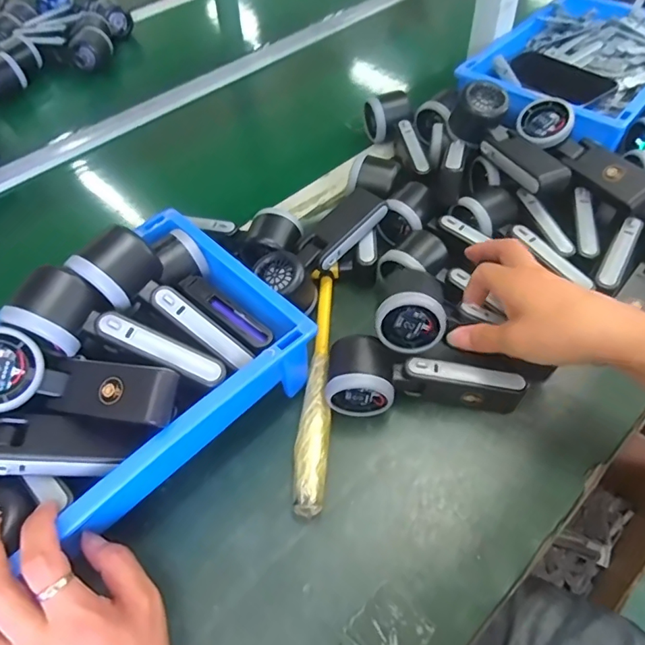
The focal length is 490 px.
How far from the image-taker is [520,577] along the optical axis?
0.360 meters

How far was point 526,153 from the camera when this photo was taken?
1.705ft

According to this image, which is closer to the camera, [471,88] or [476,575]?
[476,575]

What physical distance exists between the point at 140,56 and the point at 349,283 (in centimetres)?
77.9

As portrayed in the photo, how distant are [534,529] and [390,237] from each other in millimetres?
327

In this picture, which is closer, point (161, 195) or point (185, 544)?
point (185, 544)

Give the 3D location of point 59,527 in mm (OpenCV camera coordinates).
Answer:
(-169, 131, 314)

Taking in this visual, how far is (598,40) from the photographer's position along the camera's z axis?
0.672 m

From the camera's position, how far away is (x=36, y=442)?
1.116ft

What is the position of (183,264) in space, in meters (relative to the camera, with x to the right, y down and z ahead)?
(-0.127, -0.053, 0.450)

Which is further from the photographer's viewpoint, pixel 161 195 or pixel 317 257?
pixel 161 195

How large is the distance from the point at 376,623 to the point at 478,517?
10.9 cm

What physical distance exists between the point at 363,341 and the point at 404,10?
1.683 meters

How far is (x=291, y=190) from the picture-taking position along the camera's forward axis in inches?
59.82

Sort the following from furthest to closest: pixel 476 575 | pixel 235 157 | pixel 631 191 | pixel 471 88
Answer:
pixel 235 157 → pixel 471 88 → pixel 631 191 → pixel 476 575

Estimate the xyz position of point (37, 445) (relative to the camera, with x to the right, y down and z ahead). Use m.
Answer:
(-0.197, 0.085, 0.339)

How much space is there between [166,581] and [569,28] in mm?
837

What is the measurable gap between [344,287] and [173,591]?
31.7 cm

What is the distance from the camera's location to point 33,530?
0.305 metres

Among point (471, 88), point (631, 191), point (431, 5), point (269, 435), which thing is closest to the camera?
point (269, 435)

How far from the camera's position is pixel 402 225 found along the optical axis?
0.530 m

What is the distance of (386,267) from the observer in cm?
49.7

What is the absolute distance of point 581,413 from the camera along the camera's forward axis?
16.84 inches
